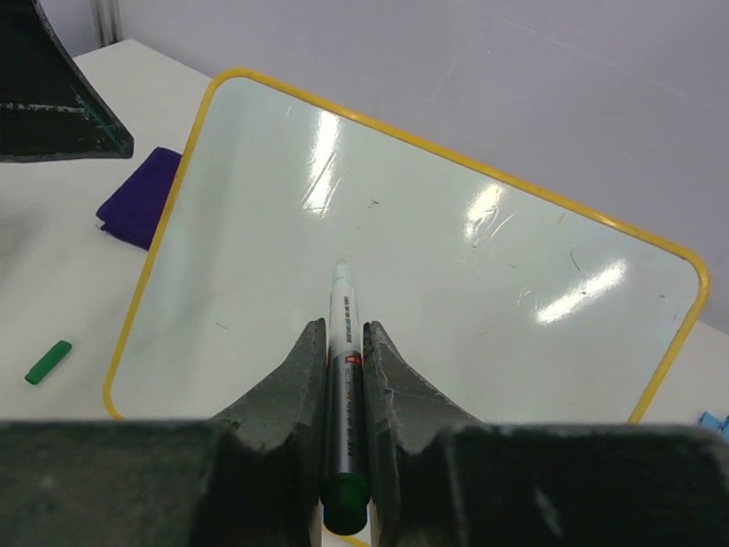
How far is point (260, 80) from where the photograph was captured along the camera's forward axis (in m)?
0.330

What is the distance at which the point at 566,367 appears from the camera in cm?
31.9

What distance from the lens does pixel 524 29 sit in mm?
575

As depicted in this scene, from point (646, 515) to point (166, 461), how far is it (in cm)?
3.1

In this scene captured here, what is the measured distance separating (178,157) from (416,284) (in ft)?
1.365

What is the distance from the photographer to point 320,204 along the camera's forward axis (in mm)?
333

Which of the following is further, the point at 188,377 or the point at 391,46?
the point at 391,46

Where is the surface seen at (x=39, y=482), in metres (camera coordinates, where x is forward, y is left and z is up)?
(0.031, 0.021, -0.013)

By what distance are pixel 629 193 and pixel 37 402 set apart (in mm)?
672

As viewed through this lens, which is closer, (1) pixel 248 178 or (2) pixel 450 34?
(1) pixel 248 178

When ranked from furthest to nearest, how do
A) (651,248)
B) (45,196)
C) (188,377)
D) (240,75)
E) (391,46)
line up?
(391,46), (45,196), (188,377), (240,75), (651,248)

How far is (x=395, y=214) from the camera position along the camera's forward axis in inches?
12.86

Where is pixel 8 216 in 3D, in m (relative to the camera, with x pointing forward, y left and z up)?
(0.516, 0.378, 0.061)

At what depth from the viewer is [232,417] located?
78mm

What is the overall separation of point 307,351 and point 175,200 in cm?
27.4

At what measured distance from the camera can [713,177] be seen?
0.578 meters

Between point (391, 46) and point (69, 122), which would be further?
point (391, 46)

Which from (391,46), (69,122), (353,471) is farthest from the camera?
(391,46)

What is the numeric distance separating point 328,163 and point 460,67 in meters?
0.383

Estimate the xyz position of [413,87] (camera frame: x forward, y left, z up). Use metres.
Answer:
(0.672, -0.066, 0.251)

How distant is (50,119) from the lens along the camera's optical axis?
22.4 centimetres

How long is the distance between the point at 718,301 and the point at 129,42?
969mm

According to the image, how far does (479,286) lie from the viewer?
323 mm
